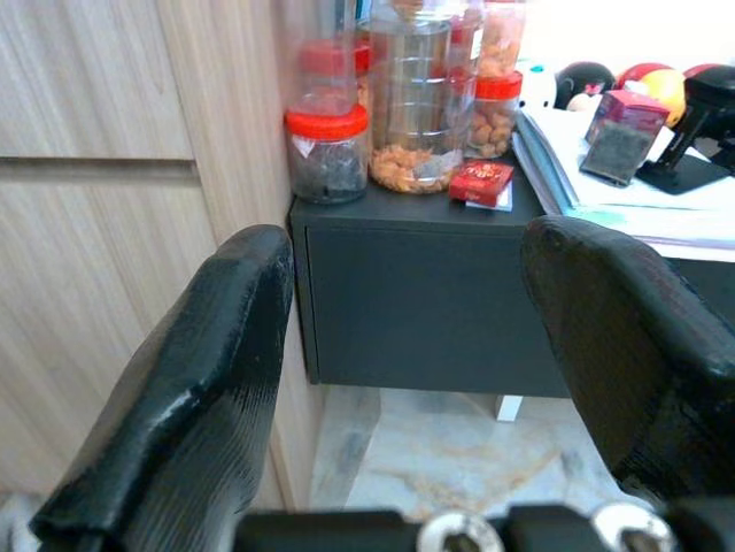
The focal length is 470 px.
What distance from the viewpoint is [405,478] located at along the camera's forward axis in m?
0.857

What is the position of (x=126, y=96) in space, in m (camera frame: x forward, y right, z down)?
(0.328, -0.167, -0.122)

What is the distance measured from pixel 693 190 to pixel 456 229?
0.273 m

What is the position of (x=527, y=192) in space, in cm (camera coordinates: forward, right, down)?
(62.1, 21.7, -10.3)

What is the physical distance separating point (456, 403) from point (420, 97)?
651 mm

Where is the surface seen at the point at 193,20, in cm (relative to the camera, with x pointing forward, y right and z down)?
(29.6, -10.8, -15.8)

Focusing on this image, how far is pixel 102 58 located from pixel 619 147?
0.523m

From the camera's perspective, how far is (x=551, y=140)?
2.017ft

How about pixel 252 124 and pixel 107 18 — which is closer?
pixel 107 18

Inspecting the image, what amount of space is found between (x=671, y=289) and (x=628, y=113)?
58.6 centimetres

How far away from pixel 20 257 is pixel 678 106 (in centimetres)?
89.6

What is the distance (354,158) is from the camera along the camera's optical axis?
569 millimetres

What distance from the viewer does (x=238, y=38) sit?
0.373 m

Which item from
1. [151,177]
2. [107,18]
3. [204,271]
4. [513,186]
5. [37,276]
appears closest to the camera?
[204,271]

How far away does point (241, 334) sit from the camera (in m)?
0.062

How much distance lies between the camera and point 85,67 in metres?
0.317

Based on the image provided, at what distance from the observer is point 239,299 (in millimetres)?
66

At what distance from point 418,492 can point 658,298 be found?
87.2 centimetres

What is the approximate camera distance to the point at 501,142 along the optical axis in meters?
0.690

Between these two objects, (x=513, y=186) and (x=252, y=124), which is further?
(x=513, y=186)

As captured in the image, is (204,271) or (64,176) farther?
(64,176)

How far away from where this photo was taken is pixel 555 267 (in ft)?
0.282

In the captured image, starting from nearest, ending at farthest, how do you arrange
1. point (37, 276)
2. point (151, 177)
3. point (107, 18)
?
point (107, 18)
point (151, 177)
point (37, 276)
